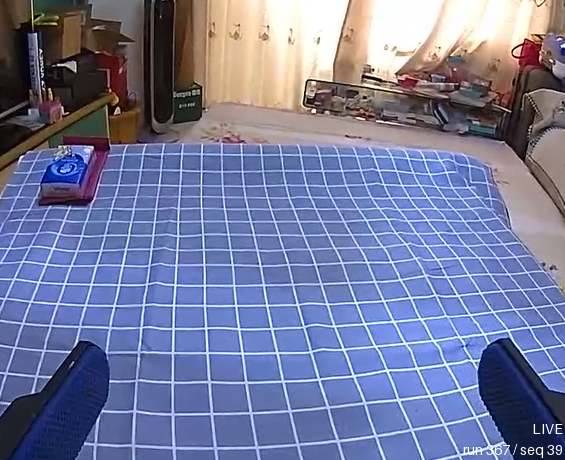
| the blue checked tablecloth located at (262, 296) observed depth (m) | 0.392 |
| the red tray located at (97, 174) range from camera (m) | 0.539 |
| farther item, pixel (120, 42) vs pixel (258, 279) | pixel (120, 42) |
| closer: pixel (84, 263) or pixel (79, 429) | pixel (79, 429) |
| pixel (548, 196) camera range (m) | 1.872 |
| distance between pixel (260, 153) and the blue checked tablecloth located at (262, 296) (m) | 0.273 |
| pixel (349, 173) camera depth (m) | 0.599 |
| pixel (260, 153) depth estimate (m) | 0.613 |
